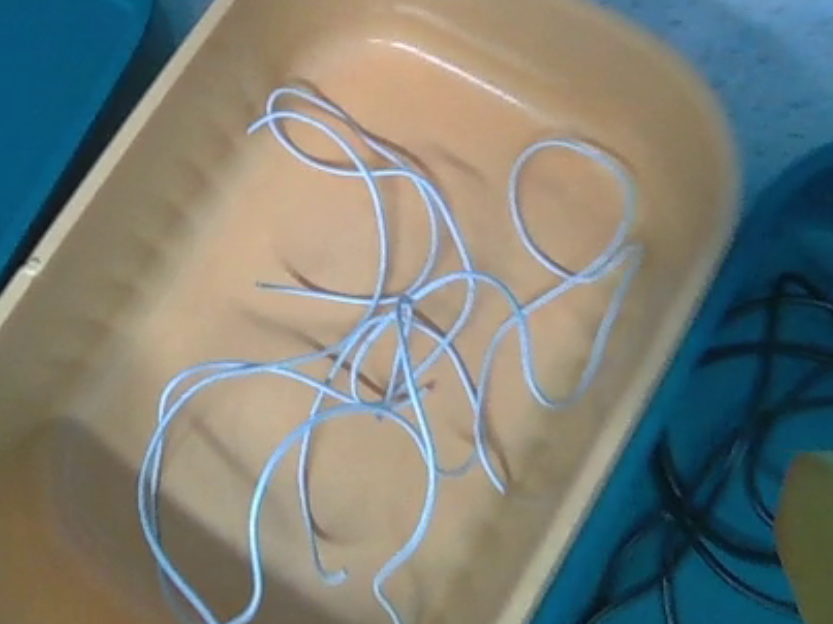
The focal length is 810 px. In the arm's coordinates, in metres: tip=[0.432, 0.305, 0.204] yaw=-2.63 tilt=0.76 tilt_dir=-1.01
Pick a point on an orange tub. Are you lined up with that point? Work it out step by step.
Orange tub: pixel (629, 106)
Spot straight below the gripper: (398, 462)
Error right in the image ≈ 0.076 m
Error up in the image ≈ 0.107 m
Image right, in the arm's axes = (cos(yaw), sin(yaw)) = (cos(-2.63), sin(-2.63)) = (-0.872, -0.490)
Image up, in the arm's axes = (-sin(yaw), cos(yaw)) = (0.490, -0.872)
Move = error right * image right + error up * image up = 0.076 * (-0.872, -0.490) + 0.107 * (0.490, -0.872) = (-0.014, -0.131) m
Goal = tip + move = (0.432, 0.305) + (-0.014, -0.131) = (0.418, 0.174) m
Length of the move = sqrt((-0.014)^2 + (-0.131)^2) = 0.132 m
Lined up (within 0.02 m)? 0.132 >= 0.02, so no
